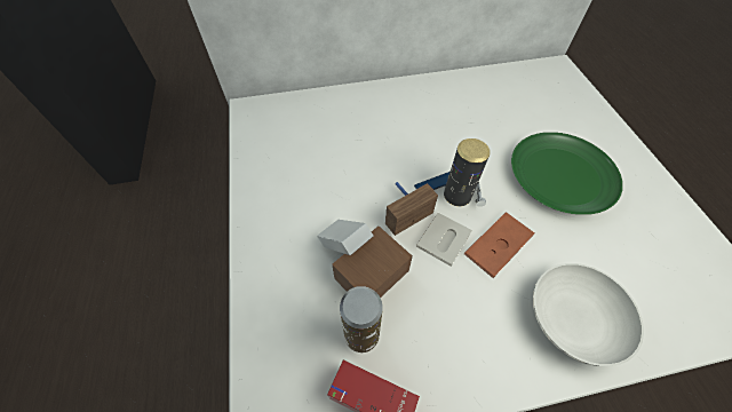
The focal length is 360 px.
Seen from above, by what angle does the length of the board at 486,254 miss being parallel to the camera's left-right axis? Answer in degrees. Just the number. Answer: 43
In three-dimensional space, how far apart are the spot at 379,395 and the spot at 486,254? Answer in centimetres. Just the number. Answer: 29.3
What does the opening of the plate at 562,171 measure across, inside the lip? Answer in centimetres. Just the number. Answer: 20.3
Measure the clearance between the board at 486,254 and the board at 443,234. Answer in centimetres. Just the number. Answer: 0.7
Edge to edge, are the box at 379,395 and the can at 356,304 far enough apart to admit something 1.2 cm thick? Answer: yes
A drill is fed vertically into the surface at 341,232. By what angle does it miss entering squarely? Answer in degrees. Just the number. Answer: 45
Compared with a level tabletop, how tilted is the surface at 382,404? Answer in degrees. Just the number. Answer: 0
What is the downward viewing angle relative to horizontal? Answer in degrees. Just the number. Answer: 56
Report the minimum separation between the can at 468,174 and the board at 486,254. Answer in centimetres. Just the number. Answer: 6.0
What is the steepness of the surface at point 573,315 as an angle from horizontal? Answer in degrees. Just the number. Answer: 0
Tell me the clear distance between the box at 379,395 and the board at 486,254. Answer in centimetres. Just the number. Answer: 23.0
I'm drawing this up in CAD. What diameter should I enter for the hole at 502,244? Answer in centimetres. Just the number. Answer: 2.1
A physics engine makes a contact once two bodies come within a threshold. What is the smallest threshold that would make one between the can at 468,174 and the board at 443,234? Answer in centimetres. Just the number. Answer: 3.2
